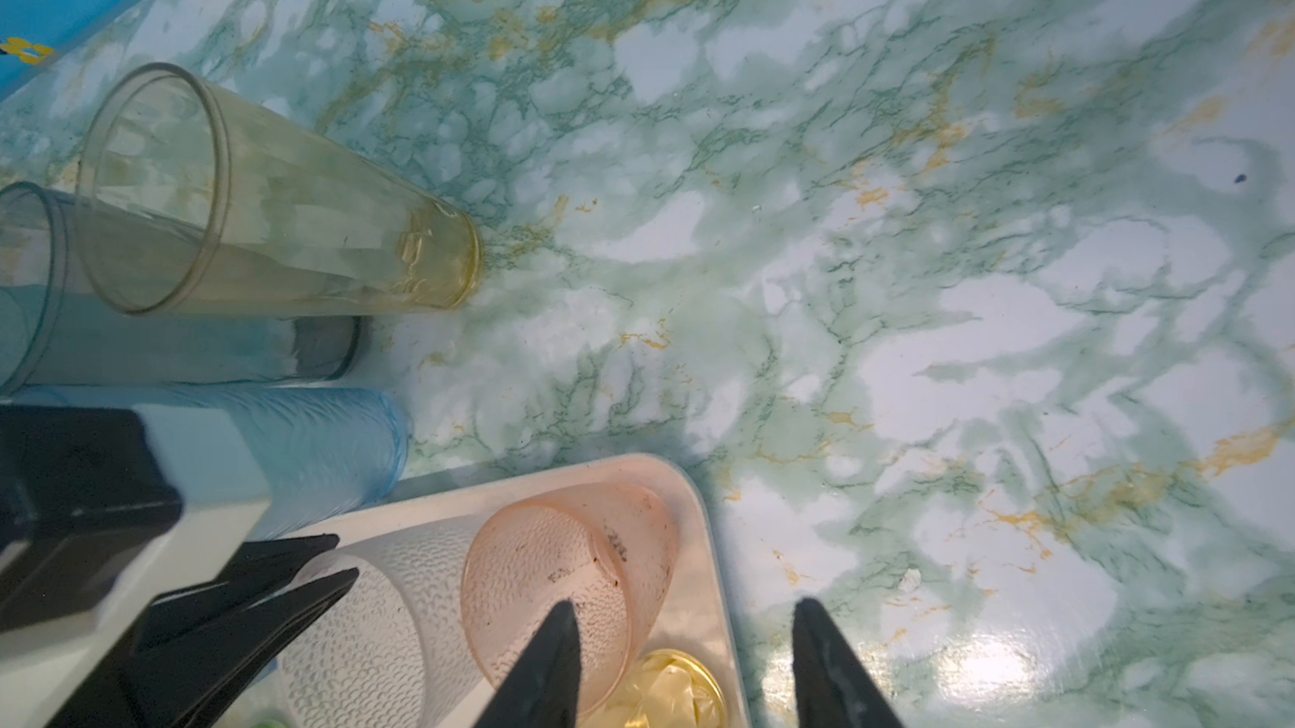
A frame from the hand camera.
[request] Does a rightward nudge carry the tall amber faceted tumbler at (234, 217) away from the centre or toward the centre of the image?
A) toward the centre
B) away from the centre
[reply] A)
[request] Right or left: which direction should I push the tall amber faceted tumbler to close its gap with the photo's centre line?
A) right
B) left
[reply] A)
